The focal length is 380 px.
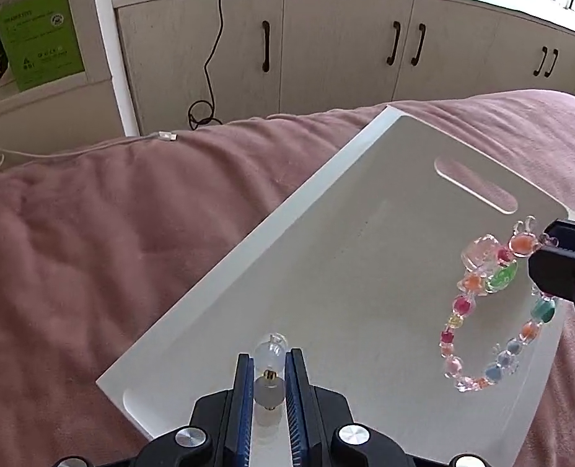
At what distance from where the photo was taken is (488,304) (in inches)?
11.66

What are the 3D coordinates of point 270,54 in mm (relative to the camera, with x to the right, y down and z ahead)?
(-34, -415, 814)

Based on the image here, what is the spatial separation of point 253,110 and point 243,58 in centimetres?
14.9

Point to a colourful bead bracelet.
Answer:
(487, 324)

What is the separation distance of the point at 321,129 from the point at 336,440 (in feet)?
1.301

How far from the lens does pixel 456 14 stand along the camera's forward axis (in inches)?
33.84

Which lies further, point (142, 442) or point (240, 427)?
point (142, 442)

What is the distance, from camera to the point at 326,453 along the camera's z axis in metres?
0.074

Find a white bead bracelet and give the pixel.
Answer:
(269,367)

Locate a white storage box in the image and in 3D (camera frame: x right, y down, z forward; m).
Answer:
[358,238], at (0.062, 0.004, 0.330)

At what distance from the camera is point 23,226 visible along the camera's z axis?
313 millimetres

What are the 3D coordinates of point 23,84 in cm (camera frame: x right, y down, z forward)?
(-32.1, -19.6, 36.6)

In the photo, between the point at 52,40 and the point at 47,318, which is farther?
the point at 52,40

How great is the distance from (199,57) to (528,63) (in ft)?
3.650

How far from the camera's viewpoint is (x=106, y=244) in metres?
0.308

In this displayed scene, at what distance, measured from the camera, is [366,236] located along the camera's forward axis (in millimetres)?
331

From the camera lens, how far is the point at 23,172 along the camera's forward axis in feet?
1.208

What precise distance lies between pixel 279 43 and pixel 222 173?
1.881ft

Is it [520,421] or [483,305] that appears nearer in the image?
[520,421]

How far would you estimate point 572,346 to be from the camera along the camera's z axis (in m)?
0.264
